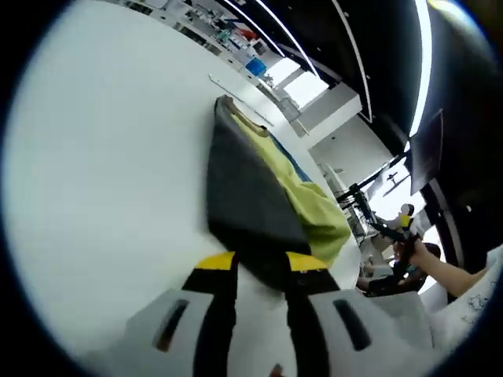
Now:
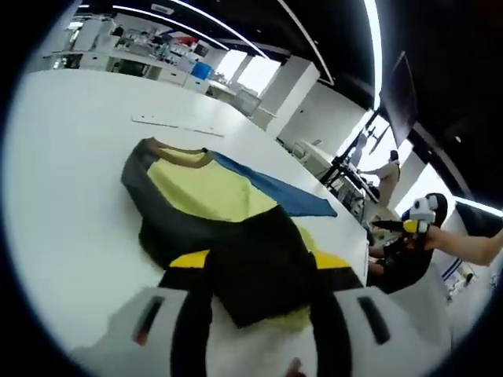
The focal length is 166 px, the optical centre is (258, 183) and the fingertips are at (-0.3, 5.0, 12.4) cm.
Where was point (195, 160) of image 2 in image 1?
[257, 130]
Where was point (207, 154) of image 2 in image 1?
[265, 131]
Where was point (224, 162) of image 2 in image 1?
[275, 142]
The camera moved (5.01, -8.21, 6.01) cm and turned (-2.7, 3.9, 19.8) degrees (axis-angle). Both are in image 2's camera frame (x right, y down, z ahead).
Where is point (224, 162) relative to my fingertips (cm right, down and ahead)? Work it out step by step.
Same point in image 1: (275, 142)
Lens distortion: small
With the camera's turn undone = (275, 142) rotated by (2.7, -3.9, -19.8) degrees = (248, 132)
Disparity in y = 132 - 162 = -30 px
Pixels from centre = 132 - 183 = -51 px
Depth = (focal length * move down - pixels from centre * move ahead) / disparity = (166 * (-8.21) - (-51) * 6.01) / (-30) = (-1362.86 - (-306.51)) / (-30) = -1056.35 / (-30) = 35.2 cm
Right of the camera ≈ -7.4 cm
Down from the camera ≈ -4.5 cm
From the fingertips = (right, down, depth) - fingertips = (-7.4, -4.5, 35.2) - (-0.3, 5.0, 12.4) = (-7.1, -9.5, 22.8) cm
Between the fingers? no
